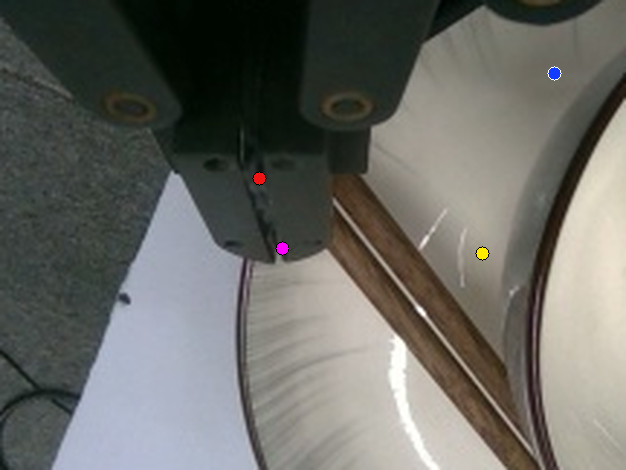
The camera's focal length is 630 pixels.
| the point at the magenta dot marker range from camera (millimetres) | 114 |
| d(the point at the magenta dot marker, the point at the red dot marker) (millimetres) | 28 |
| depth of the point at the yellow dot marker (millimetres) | 152 |
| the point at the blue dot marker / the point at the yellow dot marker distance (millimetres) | 45 |
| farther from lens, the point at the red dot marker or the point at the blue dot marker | point at the blue dot marker |
